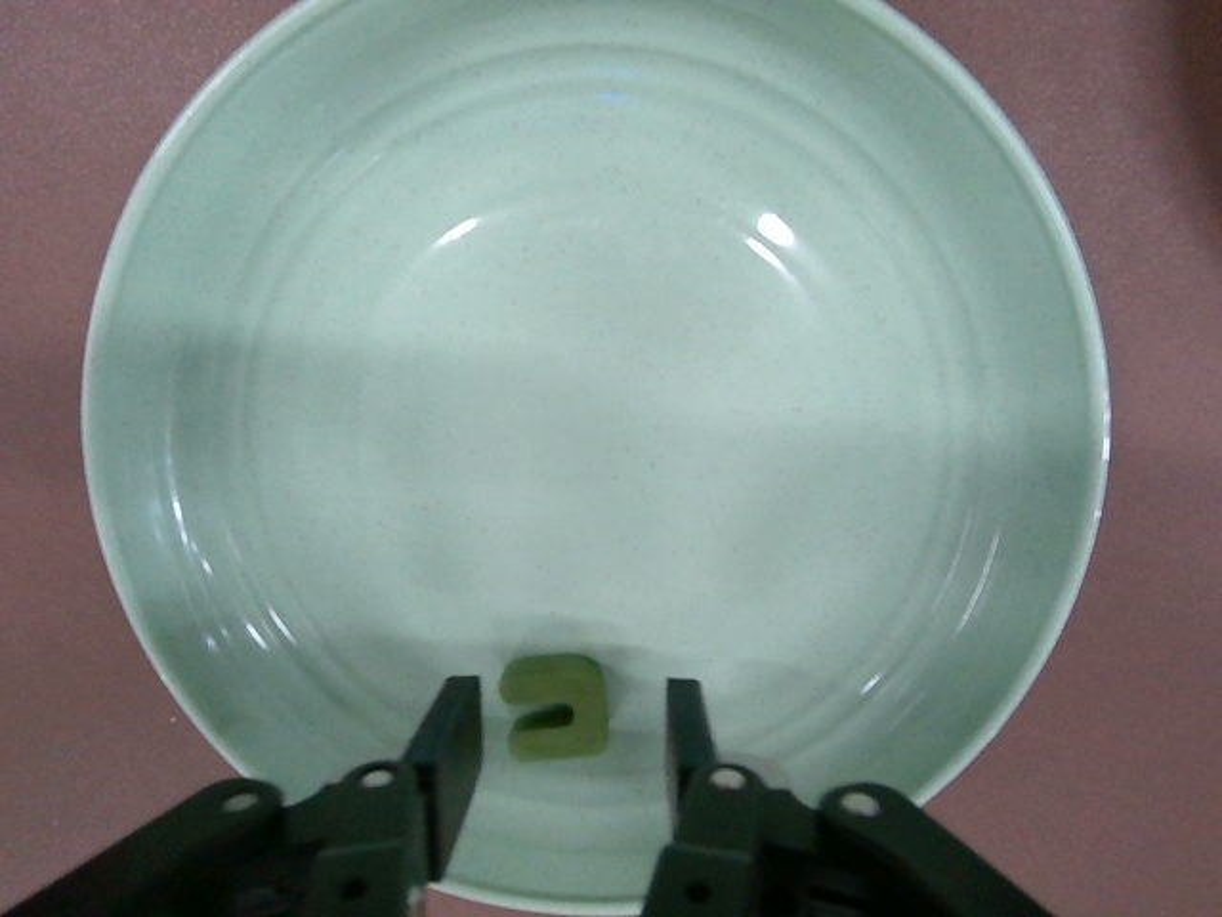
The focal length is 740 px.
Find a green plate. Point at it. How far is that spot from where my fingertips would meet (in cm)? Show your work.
Where the fingertips would meet: pixel (570, 746), depth ~ 16.4 cm
Green plate: pixel (592, 249), depth ~ 15.3 cm
Forward = object depth - fingertip depth = 15.3 - 16.4 = -1.1 cm
Right of the fingertips ~ 0.5 cm
Down from the fingertips ~ -10.7 cm
Straight-line distance = sqrt(forward**2 + right**2 + down**2) = sqrt((-1.1)**2 + 0.5**2 + (-10.7)**2) = 10.8 cm
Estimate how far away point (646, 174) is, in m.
0.149
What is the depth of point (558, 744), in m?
0.172
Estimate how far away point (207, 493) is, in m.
0.160
